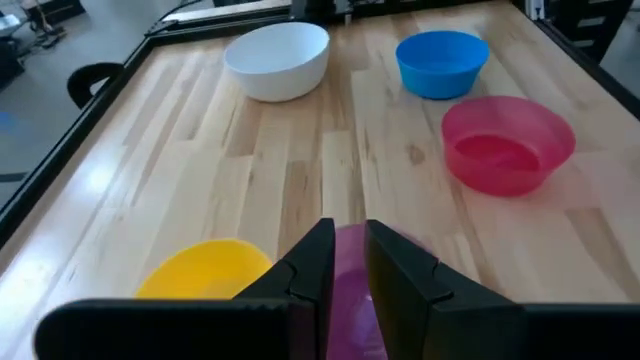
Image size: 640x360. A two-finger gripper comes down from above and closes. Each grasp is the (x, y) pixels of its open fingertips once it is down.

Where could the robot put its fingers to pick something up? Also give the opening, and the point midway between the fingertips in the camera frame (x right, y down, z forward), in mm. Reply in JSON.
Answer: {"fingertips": [[421, 148], [469, 141]], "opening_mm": 53, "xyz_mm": [136, -43, 356]}

